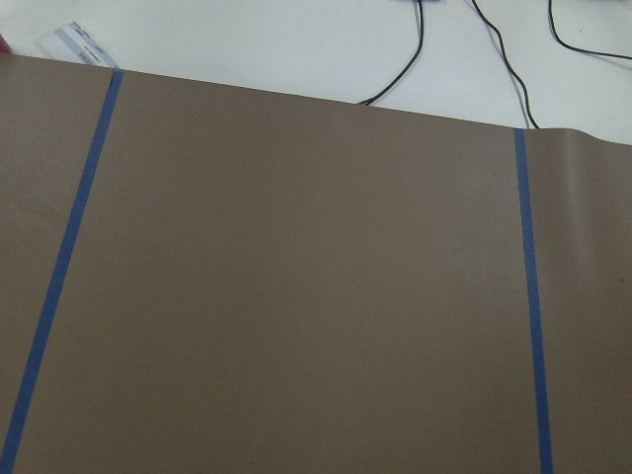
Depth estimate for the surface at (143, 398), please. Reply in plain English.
Its depth is about 13.5 inches.
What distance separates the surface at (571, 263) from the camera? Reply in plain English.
Close to 16.8 inches.
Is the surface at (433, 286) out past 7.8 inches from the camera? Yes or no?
Yes
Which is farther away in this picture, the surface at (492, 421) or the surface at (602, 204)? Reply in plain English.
The surface at (602, 204) is deeper.
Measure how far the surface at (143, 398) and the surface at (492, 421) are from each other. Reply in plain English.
My estimate is 10.8 inches.
